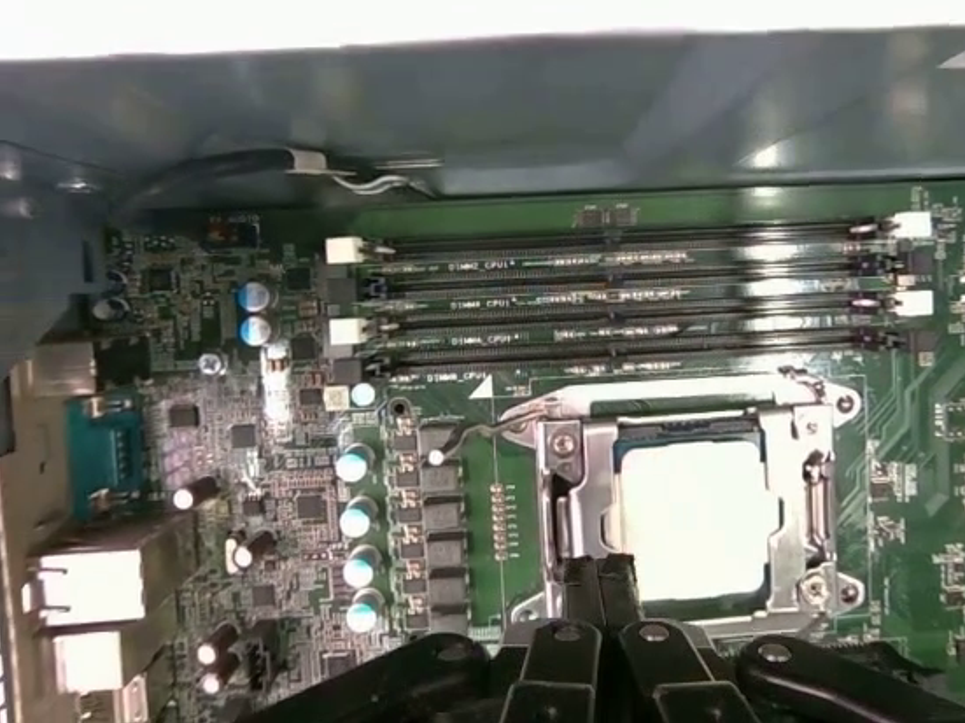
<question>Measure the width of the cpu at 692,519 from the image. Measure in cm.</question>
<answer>~4.5 centimetres.</answer>
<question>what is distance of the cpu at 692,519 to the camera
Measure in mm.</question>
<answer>~193 millimetres.</answer>
